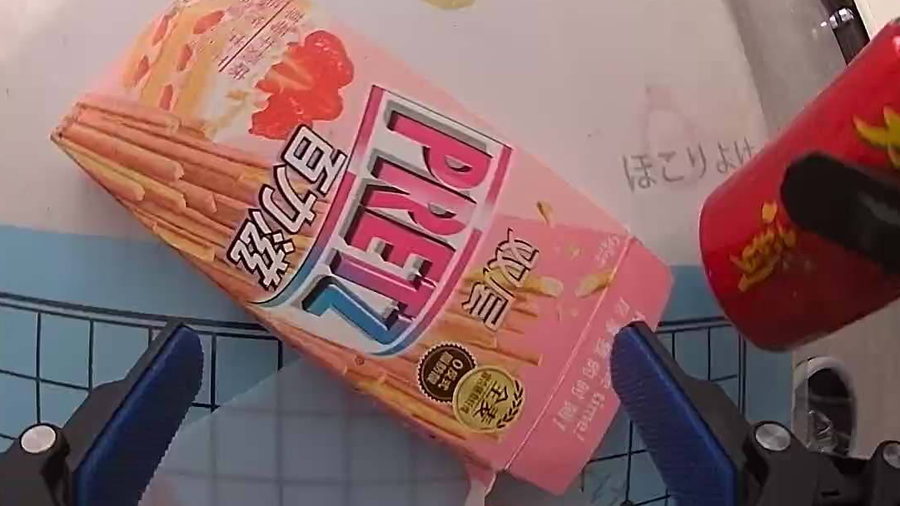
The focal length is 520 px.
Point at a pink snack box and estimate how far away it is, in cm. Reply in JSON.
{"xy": [374, 220], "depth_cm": 12.1}
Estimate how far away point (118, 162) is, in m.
0.112
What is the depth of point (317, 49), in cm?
12.9
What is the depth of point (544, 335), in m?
0.124
